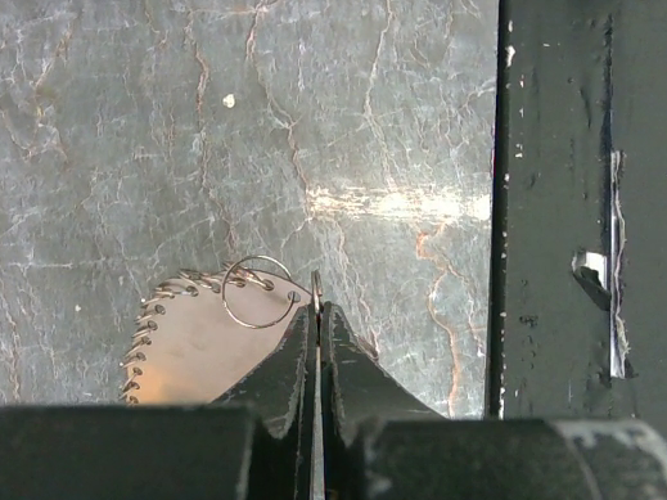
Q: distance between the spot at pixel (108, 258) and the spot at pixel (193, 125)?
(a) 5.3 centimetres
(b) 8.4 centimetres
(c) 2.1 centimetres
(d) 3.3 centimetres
(b)
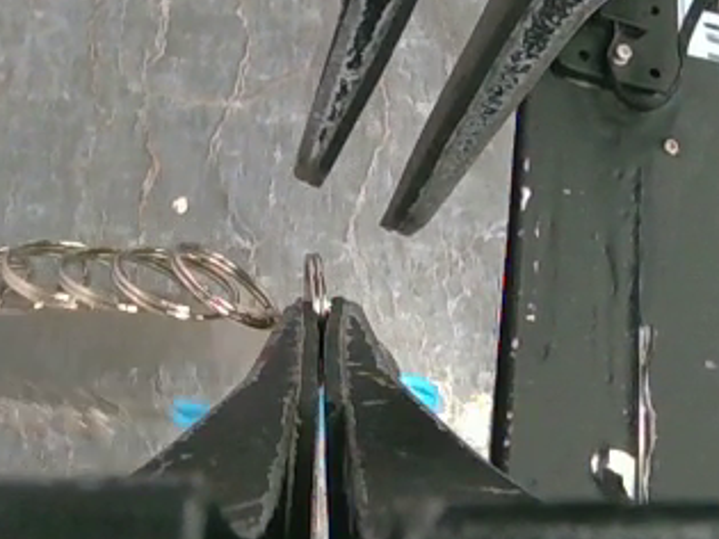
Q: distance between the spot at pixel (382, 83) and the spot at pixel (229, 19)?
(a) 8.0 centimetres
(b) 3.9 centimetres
(a)
